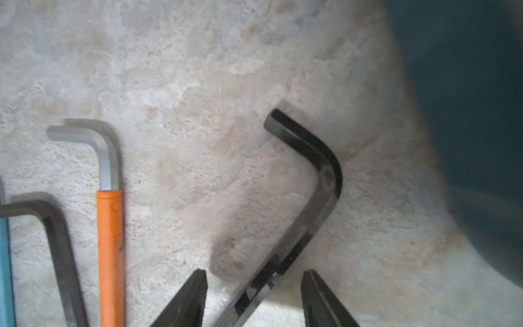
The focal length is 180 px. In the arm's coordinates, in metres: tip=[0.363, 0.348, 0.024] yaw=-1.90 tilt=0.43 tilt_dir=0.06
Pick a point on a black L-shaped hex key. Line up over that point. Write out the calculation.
Black L-shaped hex key: at (37, 208)
Where the gripper would land: (257, 270)
Offset right in the picture ~ -0.136 m
Offset up in the picture ~ 0.027 m
Picture right, in the arm's axes = (cos(yaw), sin(yaw)) = (cos(-1.90), sin(-1.90)) = (-0.323, -0.946)
Picture up, in the arm's axes = (-sin(yaw), cos(yaw)) = (0.946, -0.323)
Move = offset right * picture right + offset up * picture up = -0.136 * (-0.323, -0.946) + 0.027 * (0.946, -0.323) = (0.069, 0.120) m
New position = tip + move = (0.363, 0.348) + (0.069, 0.120) = (0.432, 0.468) m
Distance to move = sqrt(0.069**2 + 0.120**2) = 0.138 m
Already lined up (within 0.02 m)? 0.138 >= 0.02, so no
